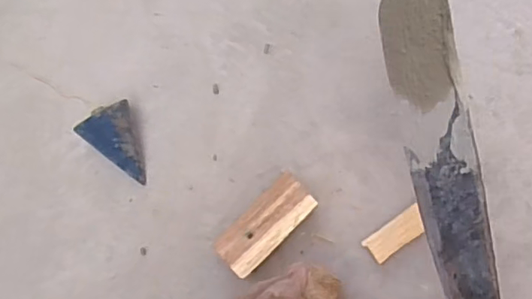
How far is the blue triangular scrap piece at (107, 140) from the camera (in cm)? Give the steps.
Edges: (74, 126), (145, 183)
Physical span ≈ 7.4 cm
Span in pixels = √((145 − 74)² + (183 − 126)²) = 91 px
Focal length ≈ 540 px
Distance = focal length × physical span ÷ span in pixels = 540 × 7.4 ÷ 91 = 43.9 cm
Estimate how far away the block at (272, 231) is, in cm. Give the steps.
Edges: (226, 263), (303, 185)
Physical span ≈ 8.5 cm
Span in pixels = √((303 − 226)² + (263 − 185)²) = 110 px
Distance = focal length × physical span ÷ span in pixels = 540 × 8.5 ÷ 110 = 41.7 cm
